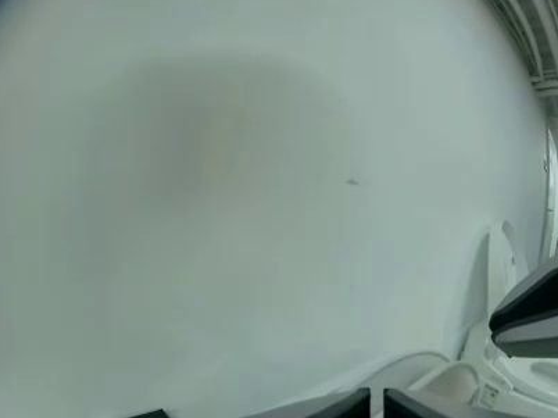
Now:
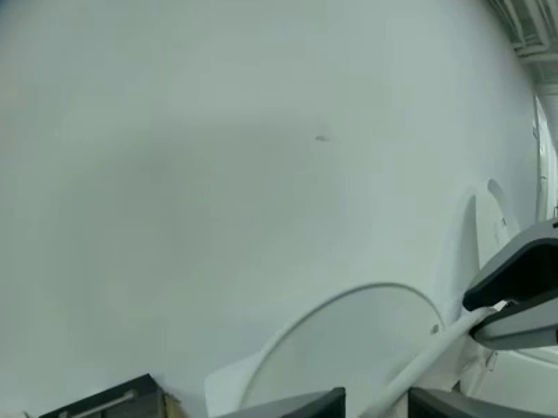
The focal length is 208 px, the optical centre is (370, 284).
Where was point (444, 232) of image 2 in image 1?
[457, 271]
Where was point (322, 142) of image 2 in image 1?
[353, 184]
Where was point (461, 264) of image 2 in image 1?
[469, 300]
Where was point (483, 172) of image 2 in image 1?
[498, 211]
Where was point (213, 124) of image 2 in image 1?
[244, 157]
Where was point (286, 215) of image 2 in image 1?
[313, 259]
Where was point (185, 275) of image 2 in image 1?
[207, 315]
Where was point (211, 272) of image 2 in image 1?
[234, 314]
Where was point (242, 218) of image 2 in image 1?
[269, 261]
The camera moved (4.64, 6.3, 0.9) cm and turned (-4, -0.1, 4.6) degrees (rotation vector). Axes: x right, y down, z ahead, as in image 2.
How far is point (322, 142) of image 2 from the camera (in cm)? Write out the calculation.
Same point in image 1: (353, 184)
Lens distortion: too large to triangulate
Depth ≈ 36.6 cm
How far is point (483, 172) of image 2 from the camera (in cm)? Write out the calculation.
Same point in image 1: (498, 211)
Lens distortion: too large to triangulate
Depth ≈ 86.7 cm
